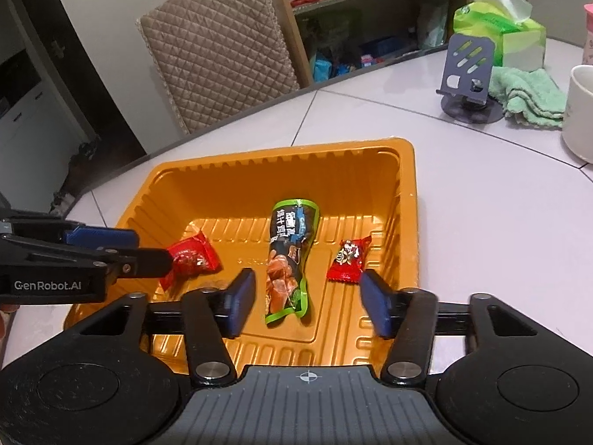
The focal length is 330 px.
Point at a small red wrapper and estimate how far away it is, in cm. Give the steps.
Location: (346, 268)
Opposite edges: (342, 281), (354, 240)
Apparent size = sqrt((354 - 342)^2 + (281 - 240)^2) = 43 px
Physical size: about 3.5 cm
Depth = focal length * physical size / apparent size = 330 * 3.5 / 43 = 26.9 cm
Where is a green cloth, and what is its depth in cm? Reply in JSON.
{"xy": [531, 99], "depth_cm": 30.9}
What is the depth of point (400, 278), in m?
0.175
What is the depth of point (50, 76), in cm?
208.7
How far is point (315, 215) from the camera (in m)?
0.300
